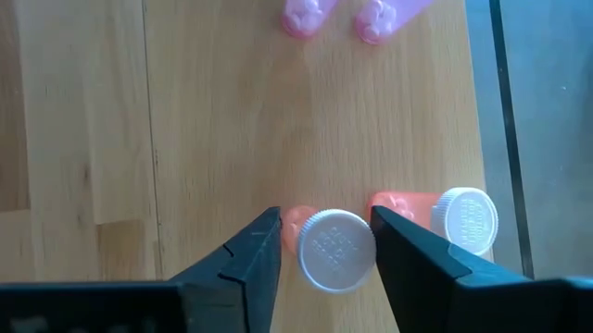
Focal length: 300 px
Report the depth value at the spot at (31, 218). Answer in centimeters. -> 24.1 centimeters
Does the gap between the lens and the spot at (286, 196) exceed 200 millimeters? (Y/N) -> N
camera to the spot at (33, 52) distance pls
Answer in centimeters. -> 24.8 centimeters
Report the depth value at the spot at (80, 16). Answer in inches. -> 10.2 inches
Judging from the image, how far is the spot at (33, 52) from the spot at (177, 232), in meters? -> 0.235 meters
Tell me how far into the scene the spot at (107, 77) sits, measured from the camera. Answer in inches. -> 10.4 inches
